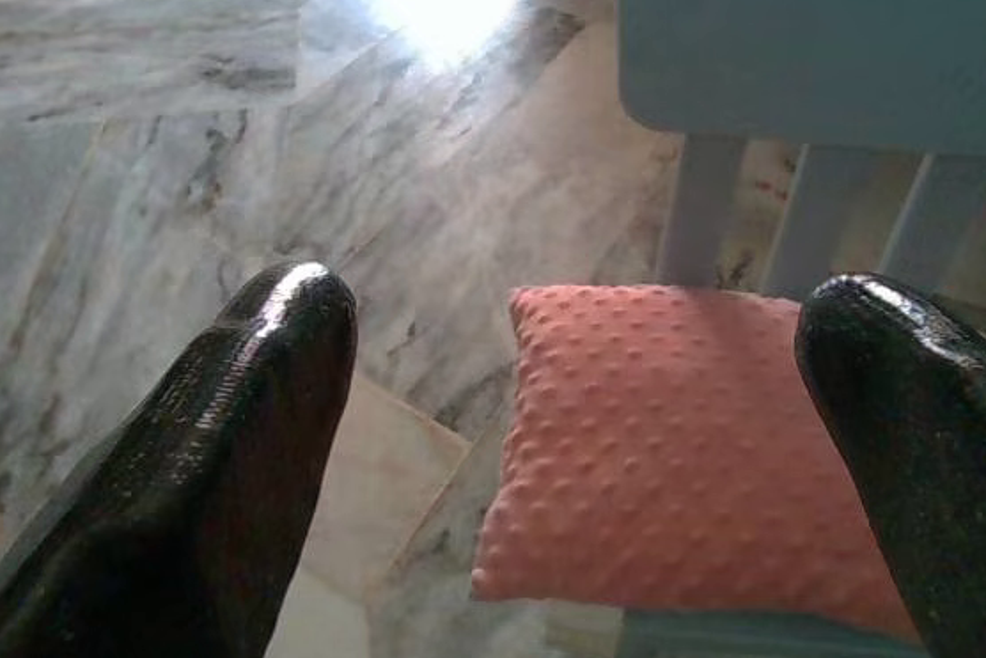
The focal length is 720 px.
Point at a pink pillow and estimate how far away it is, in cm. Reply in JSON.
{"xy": [676, 474], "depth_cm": 44.7}
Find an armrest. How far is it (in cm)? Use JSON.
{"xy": [156, 527], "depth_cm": 5.7}
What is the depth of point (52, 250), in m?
1.030
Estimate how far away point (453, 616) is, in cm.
75.4
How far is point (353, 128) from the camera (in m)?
1.202
